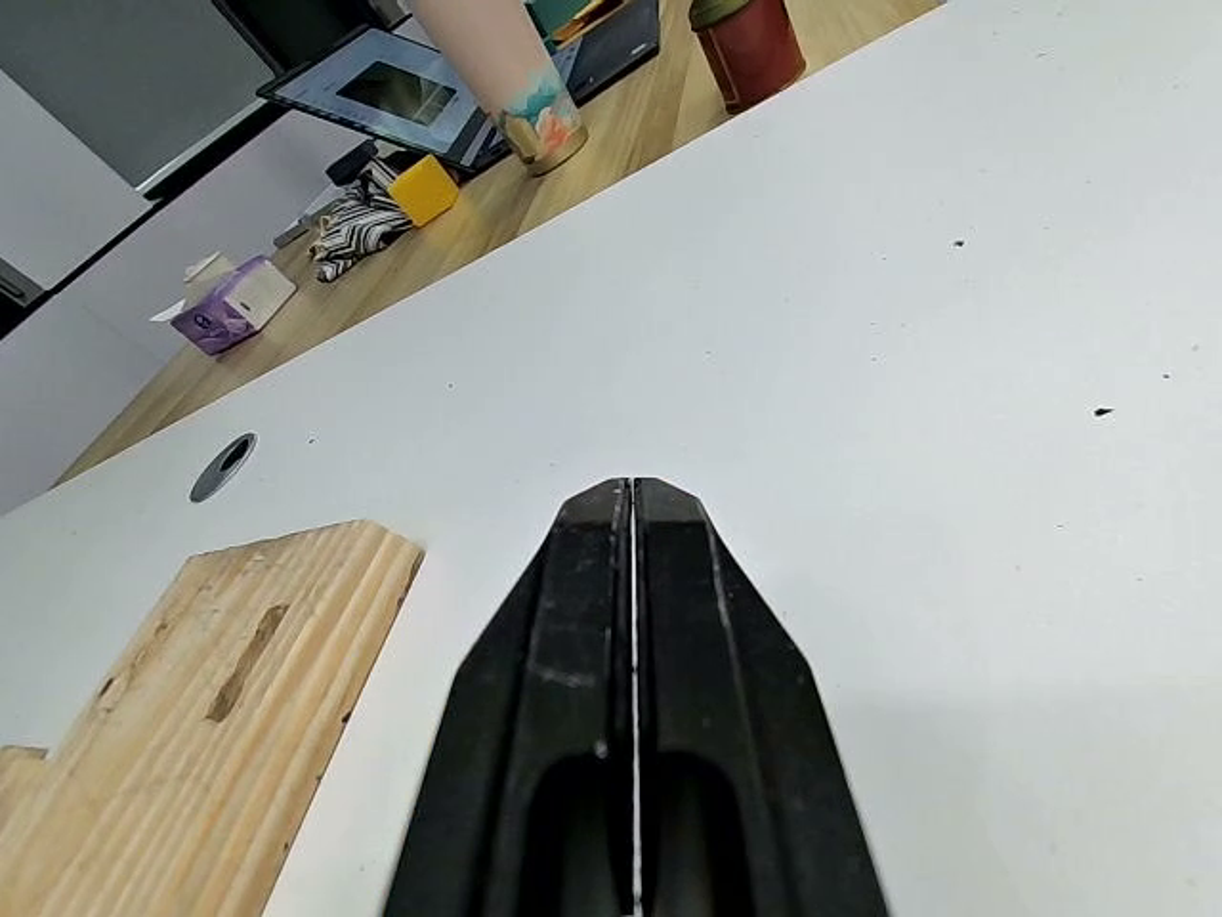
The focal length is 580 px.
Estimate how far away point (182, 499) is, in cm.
44.1
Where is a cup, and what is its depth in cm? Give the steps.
Position in the image: (489, 42)
Opposite edges: (474, 91), (541, 41)
Span in the image = √((541 − 474)² + (91 − 41)²) = 84 px
True span ≈ 6.9 cm
Distance from the camera = focal length × true span / span in the image = 580 × 6.9 / 84 = 47.6 cm
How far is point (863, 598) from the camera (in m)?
0.132
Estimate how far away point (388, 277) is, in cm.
59.7
